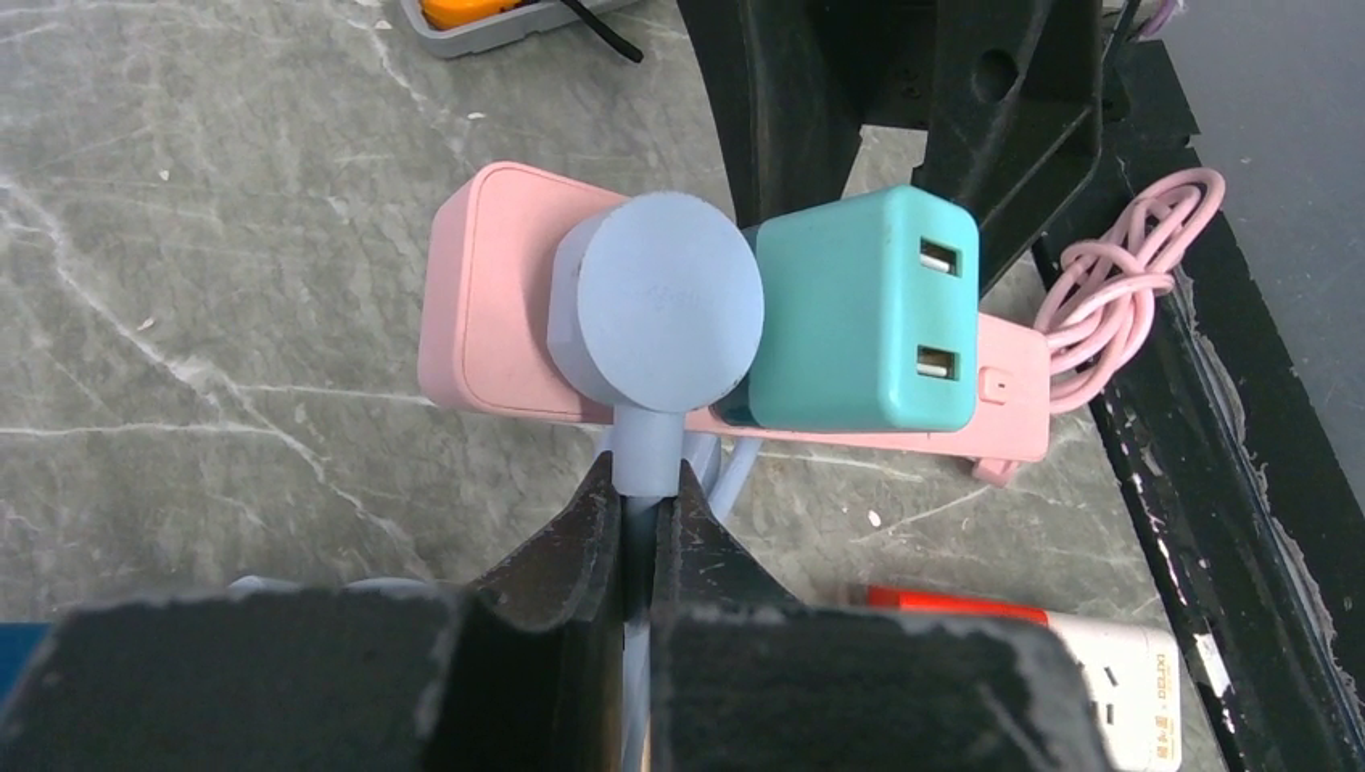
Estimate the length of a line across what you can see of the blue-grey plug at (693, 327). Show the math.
True size ≈ 3.5 cm
Edge pixels: (574, 386), (762, 294)
Size in the image = √((762 − 574)² + (386 − 294)²) = 209 px
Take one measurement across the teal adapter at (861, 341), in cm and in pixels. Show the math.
True size ≈ 3.9 cm
Edge pixels: (861, 195), (861, 431)
Size in the image = 431 − 195 = 236 px
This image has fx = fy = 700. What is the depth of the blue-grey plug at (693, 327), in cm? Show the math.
Depth = focal length × true size ÷ size in the image = 700 × 3.5 ÷ 209 = 11.7 cm
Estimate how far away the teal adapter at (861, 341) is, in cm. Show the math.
Depth = focal length × true size ÷ size in the image = 700 × 3.9 ÷ 236 = 11.6 cm
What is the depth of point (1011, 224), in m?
0.17
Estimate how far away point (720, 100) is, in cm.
17.1
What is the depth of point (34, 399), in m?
0.31
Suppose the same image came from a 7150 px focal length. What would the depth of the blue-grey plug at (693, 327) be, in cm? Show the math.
Depth = focal length × true size ÷ size in the image = 7150 × 3.5 ÷ 209 = 119.7 cm
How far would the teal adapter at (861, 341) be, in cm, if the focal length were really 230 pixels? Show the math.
Depth = focal length × true size ÷ size in the image = 230 × 3.9 ÷ 236 = 3.8 cm
